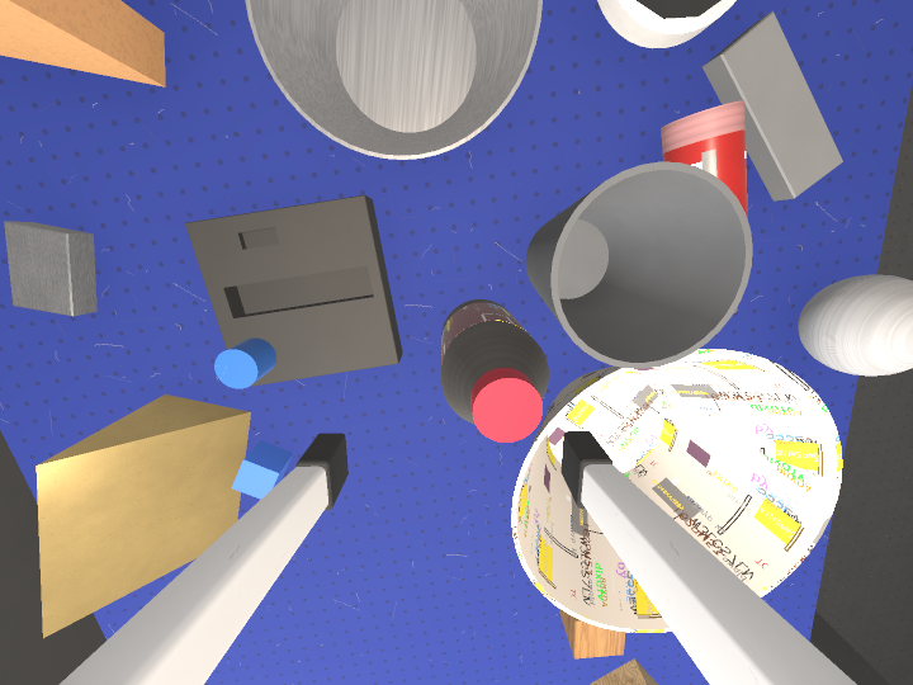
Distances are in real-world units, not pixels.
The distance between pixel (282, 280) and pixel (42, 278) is 14.8 cm.
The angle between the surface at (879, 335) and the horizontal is 38°.
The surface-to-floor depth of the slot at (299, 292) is 1.5 cm.
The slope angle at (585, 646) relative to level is 0°.
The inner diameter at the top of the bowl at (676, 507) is 18.2 cm.
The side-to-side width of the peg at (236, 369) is 2.5 cm.
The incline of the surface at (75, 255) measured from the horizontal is 89°.
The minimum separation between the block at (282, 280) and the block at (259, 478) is 5.5 cm.
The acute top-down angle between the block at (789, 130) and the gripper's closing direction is 51°.
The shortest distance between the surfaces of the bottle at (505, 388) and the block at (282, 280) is 3.0 cm.
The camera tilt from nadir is 16°.
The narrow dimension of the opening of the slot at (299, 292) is 2.0 cm.
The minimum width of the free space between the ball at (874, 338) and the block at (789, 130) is 6.6 cm.
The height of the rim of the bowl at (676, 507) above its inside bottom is 9.4 cm.
